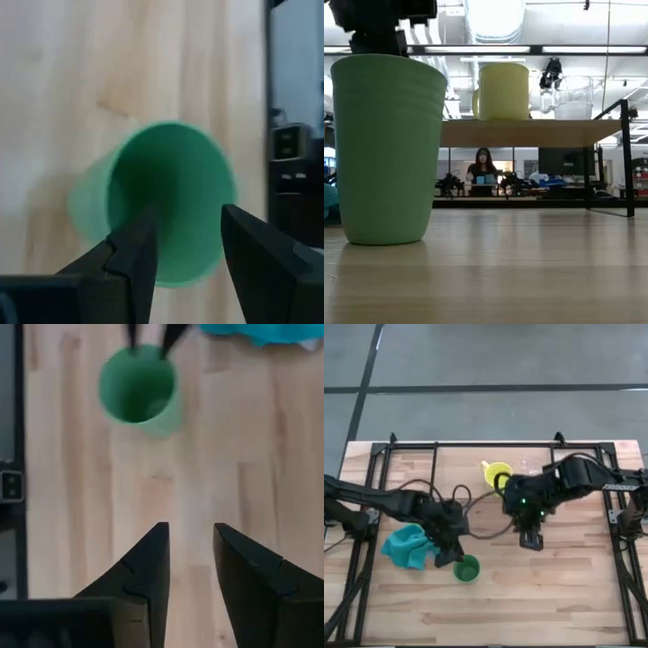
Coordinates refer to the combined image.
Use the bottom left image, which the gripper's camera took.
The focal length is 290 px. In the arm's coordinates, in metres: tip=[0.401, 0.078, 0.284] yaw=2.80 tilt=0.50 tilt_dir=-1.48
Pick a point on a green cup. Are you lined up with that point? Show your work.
Green cup: at (138, 390)
Spot straight below the gripper: (227, 519)
Gap right in the image ≈ -0.109 m
Gap up in the image ≈ 0.165 m
Image right, in the arm's axes = (cos(yaw), sin(yaw)) = (cos(2.80), sin(2.80)) = (-0.942, 0.335)
Image up, in the arm's axes = (-sin(yaw), cos(yaw)) = (-0.335, -0.942)
Move = gap right × image right + gap up × image up = -0.109 × (-0.942, 0.335) + 0.165 × (-0.335, -0.942) = (0.047, -0.192) m
New position = tip + move = (0.401, 0.078) + (0.047, -0.192) = (0.448, -0.114) m
Distance to move = √(0.047² + (-0.192)²) = 0.198 m
Lined up (within 0.02 m)? 0.198 ≥ 0.02, so no
